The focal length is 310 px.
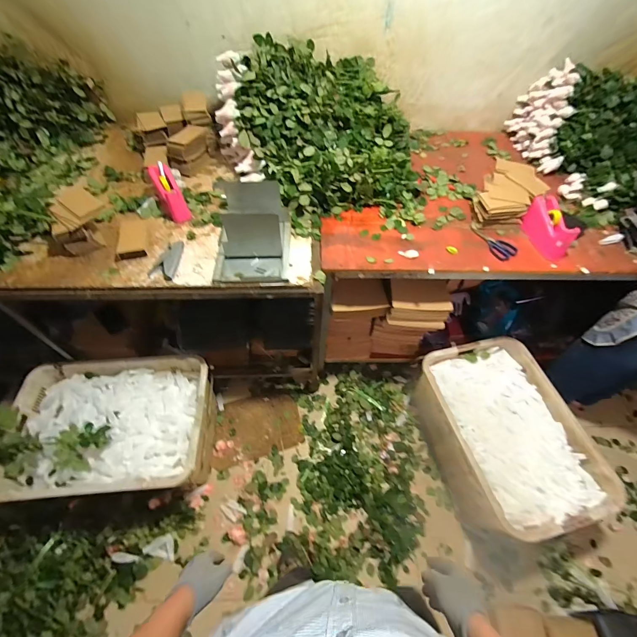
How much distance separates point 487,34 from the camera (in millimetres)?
1250

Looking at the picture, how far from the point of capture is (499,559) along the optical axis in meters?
1.23

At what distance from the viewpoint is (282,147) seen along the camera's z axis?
1129 millimetres

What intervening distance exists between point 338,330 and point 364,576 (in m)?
0.93

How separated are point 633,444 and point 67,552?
2510 millimetres

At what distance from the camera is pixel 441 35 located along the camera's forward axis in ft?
4.08

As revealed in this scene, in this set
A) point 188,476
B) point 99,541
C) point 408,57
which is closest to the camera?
point 188,476

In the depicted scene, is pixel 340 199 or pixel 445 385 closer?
pixel 340 199

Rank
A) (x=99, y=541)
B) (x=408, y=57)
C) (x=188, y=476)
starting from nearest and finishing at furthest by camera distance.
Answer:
(x=188, y=476), (x=99, y=541), (x=408, y=57)

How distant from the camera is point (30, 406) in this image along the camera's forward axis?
115.6cm

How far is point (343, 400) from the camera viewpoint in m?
1.53

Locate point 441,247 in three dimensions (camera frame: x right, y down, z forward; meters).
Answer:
(0.412, -0.239, 1.043)

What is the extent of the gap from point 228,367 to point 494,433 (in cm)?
114.0

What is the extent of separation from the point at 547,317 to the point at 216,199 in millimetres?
1523

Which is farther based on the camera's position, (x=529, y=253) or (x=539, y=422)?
(x=539, y=422)

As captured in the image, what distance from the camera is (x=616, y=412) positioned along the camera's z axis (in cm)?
163.1

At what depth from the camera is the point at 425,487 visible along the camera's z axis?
1371 mm

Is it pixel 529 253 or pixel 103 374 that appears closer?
pixel 529 253

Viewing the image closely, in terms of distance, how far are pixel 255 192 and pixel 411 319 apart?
70.2 cm

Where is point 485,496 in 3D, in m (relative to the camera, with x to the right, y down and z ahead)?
(0.571, 0.609, 1.062)

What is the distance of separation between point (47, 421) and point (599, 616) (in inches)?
78.41

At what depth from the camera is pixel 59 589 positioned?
40.66 inches

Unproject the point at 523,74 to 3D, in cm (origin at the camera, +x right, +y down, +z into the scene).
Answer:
(90.5, -107.6, 137.2)
